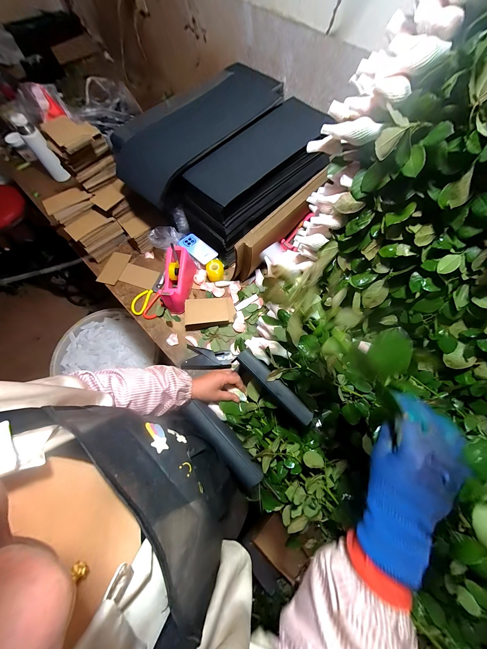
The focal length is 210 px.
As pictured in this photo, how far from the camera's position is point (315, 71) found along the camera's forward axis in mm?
685

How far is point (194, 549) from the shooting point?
22.5 centimetres

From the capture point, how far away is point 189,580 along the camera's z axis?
201mm

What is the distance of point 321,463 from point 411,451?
27.2 cm

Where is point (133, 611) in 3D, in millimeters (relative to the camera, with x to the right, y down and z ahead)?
(-85, 221, 163)

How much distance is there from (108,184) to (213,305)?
1.852 ft

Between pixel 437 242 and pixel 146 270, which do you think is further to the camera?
pixel 146 270

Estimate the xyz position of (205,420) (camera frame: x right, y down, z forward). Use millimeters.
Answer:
(-86, 215, 474)

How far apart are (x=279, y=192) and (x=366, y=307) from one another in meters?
0.48

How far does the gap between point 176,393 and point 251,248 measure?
0.43 m

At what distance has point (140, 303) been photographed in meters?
0.74

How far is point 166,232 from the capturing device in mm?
739

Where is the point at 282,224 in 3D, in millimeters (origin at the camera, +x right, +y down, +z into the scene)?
(118, -305, 645)

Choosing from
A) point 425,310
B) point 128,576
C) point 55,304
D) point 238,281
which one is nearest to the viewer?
point 128,576

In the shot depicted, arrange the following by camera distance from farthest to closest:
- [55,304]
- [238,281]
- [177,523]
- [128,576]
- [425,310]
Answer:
[55,304] > [238,281] > [425,310] > [177,523] > [128,576]

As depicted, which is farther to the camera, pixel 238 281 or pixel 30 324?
pixel 30 324

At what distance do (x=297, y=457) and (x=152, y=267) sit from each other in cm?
76.8

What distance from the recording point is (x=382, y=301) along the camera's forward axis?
0.50 m

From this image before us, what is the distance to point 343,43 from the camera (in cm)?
61.8

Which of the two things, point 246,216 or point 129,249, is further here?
point 129,249

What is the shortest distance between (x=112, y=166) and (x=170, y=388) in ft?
2.49

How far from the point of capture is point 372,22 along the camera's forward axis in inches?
23.98

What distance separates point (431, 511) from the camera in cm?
22.7
